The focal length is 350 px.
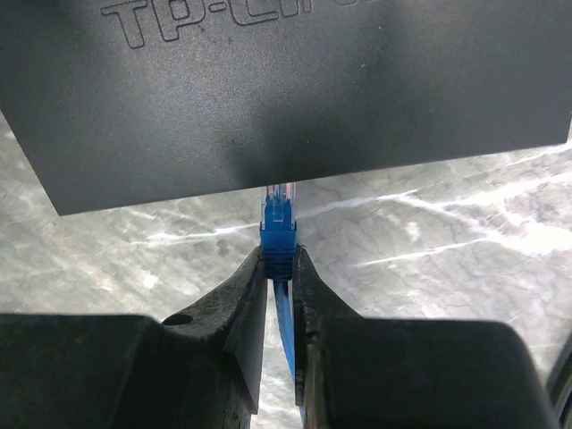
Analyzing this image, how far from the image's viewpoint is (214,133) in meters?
0.101

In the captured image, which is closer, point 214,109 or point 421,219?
point 214,109

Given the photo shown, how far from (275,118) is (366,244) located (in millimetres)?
72

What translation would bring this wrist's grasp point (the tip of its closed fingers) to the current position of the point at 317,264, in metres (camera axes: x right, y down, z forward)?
(0.016, 0.004, 0.003)

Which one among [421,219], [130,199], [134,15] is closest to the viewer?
[134,15]

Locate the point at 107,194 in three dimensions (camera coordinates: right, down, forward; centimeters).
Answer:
(-5.9, -0.6, 11.1)

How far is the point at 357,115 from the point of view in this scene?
97 mm

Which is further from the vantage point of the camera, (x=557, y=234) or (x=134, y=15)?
(x=557, y=234)

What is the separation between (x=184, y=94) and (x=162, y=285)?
99 millimetres

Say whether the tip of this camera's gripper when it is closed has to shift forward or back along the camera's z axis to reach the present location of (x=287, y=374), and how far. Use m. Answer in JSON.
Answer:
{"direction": "forward", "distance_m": 0.038}

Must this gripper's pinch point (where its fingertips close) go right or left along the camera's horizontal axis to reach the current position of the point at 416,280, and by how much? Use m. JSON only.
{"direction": "right", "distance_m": 0.060}

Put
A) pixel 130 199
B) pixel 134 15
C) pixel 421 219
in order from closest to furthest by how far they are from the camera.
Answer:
pixel 134 15 < pixel 130 199 < pixel 421 219

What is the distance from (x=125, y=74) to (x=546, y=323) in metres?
0.198

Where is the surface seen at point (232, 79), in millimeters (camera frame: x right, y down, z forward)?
(-16, -36, 94)

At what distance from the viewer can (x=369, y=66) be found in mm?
91

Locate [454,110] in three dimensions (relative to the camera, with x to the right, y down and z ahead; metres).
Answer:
(0.044, -0.028, 0.095)

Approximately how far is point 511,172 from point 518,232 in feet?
0.090

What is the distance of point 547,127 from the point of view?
0.317 ft

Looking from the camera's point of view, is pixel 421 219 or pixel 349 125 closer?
pixel 349 125

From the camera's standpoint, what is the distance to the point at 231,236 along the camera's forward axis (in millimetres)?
148

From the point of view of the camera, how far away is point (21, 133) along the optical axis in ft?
0.337

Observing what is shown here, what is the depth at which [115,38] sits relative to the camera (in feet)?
0.298

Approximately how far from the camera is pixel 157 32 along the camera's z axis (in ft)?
0.293

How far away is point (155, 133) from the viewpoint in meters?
0.101

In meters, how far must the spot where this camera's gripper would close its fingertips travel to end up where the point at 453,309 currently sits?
0.084

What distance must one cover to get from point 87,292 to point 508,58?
0.621ft

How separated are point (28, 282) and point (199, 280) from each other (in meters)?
0.085
